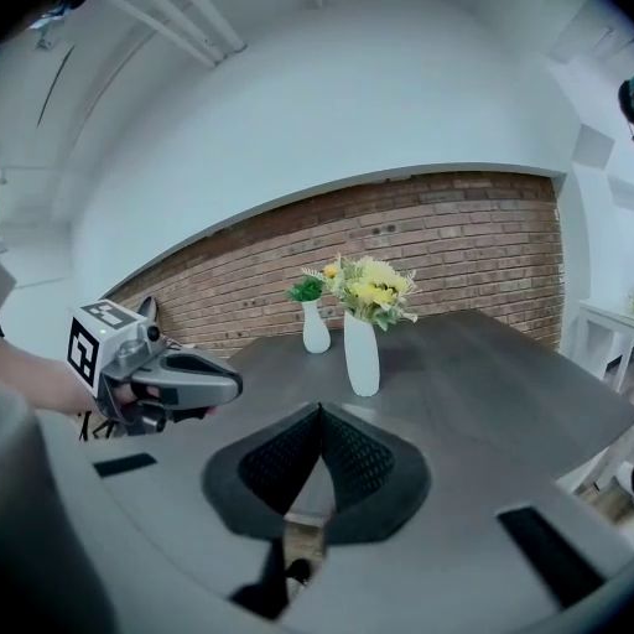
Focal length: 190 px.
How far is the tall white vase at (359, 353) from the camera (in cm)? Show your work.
True span: about 7.1 cm
Endpoints: (346, 355), (378, 352)
Span in the image = sqrt((378 - 346)^2 + (355 - 352)^2) = 32 px
Depth = focal length * true span / span in the image = 190 * 7.1 / 32 = 42.2 cm
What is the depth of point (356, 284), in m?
0.363
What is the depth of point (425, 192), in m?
0.723
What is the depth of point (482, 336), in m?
0.529
